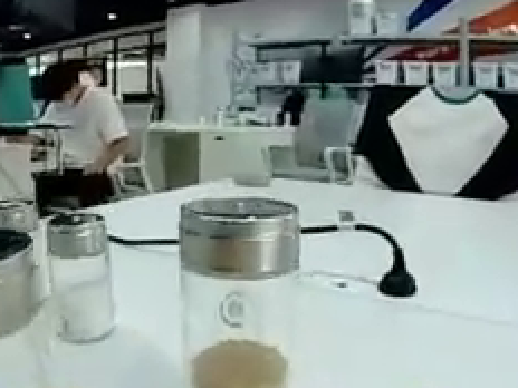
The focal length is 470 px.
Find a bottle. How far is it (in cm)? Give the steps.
Location: (242, 324)
Edges: (181, 327), (289, 327)
Apparent size = 289 - 181 = 108 px
Physical size ~ 4.7 cm
Distance = focal length * physical size / apparent size = 470 * 4.7 / 108 = 20.5 cm
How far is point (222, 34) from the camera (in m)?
6.19
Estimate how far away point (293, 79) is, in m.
5.53
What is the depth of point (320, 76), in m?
3.85
